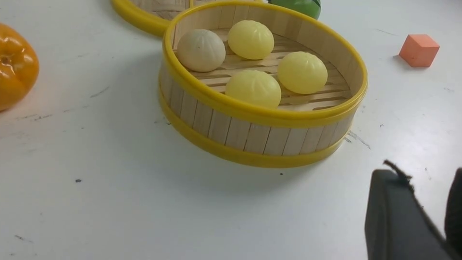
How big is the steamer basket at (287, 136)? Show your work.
Physical span ≈ 18.8 cm
Edge pixels: (163, 58), (355, 111)
Apparent span = √((355 − 163)² + (111 − 58)²) = 199 px
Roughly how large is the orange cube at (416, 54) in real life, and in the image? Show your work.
Physical span ≈ 5.1 cm
Edge pixels: (411, 66), (427, 35)
Apparent span = √((427 − 411)² + (66 − 35)²) = 35 px
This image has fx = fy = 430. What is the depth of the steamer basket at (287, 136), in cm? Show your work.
Distance = focal length × physical span ÷ apparent span = 430 × 18.8 ÷ 199 = 40.6 cm
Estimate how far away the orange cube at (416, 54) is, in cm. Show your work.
Distance = focal length × physical span ÷ apparent span = 430 × 5.1 ÷ 35 = 62.7 cm
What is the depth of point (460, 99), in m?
0.579
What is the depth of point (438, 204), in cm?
41.6
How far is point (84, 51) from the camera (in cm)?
49.0
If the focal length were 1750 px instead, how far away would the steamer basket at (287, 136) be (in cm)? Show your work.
Distance = focal length × physical span ÷ apparent span = 1750 × 18.8 ÷ 199 = 165.3 cm
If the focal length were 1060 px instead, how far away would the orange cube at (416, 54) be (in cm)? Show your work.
Distance = focal length × physical span ÷ apparent span = 1060 × 5.1 ÷ 35 = 154.5 cm
